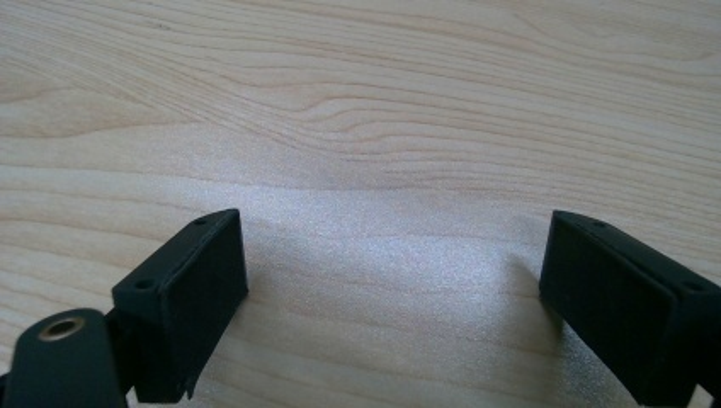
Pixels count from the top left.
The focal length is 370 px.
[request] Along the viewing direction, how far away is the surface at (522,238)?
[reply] Approximately 0.106 metres.
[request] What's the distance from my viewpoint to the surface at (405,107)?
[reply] Approximately 0.130 metres.
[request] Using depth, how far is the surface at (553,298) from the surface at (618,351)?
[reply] Approximately 0.023 metres.
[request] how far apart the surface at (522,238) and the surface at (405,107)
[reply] Approximately 0.059 metres.
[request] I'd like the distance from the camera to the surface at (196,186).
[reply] Approximately 0.114 metres.
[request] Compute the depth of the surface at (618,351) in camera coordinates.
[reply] Approximately 0.066 metres.
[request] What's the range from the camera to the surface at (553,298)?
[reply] Approximately 0.088 metres.
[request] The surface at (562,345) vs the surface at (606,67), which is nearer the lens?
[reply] The surface at (562,345).
